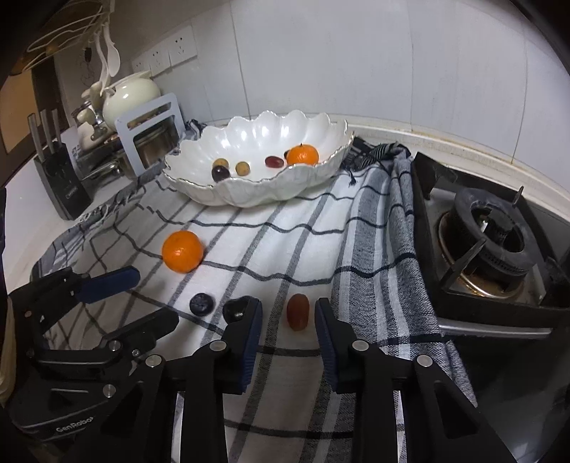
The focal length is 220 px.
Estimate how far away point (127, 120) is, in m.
0.299
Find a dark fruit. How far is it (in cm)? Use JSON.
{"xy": [235, 308], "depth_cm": 15.6}
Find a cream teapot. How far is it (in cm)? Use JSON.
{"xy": [130, 96], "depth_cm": 30.7}
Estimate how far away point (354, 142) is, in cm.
33.7
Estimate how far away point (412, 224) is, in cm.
17.1
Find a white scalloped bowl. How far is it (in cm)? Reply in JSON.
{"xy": [320, 177], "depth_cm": 24.2}
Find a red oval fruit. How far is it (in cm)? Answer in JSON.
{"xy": [297, 310], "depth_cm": 16.2}
